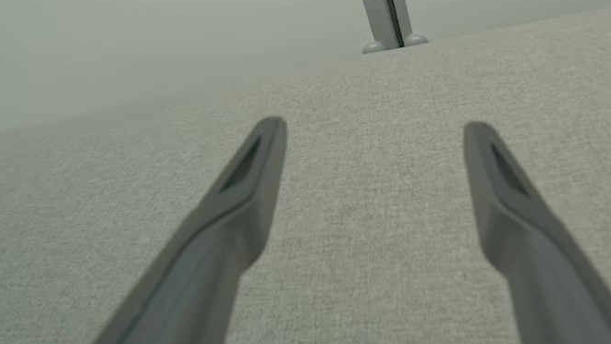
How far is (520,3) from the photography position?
602 millimetres

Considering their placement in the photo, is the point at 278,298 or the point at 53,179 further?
the point at 53,179

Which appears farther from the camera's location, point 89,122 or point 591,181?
point 89,122

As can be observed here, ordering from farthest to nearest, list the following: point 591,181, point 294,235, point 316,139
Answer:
1. point 316,139
2. point 294,235
3. point 591,181

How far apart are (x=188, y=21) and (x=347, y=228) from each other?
632 mm

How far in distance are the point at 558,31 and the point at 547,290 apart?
351 millimetres

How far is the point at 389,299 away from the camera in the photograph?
207mm

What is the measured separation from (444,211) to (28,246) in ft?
0.929

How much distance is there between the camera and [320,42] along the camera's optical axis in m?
0.731

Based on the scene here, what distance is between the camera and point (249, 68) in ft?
2.614

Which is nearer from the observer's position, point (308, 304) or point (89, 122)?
point (308, 304)

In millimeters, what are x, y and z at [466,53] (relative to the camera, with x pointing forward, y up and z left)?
(360, 100, -135)

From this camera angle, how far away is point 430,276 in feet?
0.678

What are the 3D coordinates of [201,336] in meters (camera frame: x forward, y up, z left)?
(0.070, -0.023, 0.014)

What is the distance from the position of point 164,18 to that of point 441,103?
2.014 feet

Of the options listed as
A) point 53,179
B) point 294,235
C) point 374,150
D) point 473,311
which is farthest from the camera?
point 53,179

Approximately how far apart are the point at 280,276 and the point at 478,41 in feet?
0.908

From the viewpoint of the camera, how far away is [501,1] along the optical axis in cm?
60.8

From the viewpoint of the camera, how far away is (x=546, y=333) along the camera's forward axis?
0.064 m

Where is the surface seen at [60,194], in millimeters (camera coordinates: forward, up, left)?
(389, -15, 188)

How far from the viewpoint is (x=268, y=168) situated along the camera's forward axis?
0.094 meters

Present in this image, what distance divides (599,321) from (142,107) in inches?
19.55

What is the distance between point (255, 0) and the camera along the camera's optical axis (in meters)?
0.710
